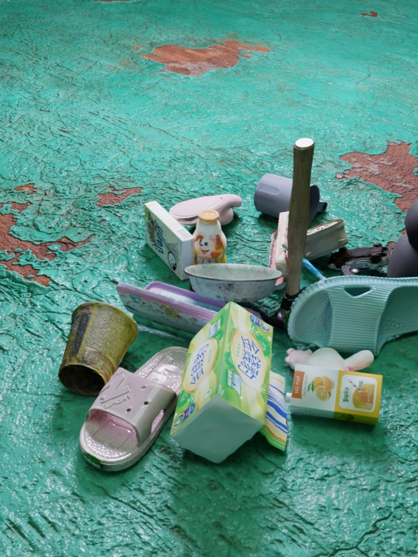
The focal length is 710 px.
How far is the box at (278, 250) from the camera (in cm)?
124.6
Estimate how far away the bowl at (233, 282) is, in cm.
112.4
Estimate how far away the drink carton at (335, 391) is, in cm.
95.3
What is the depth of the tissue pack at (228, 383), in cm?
93.6
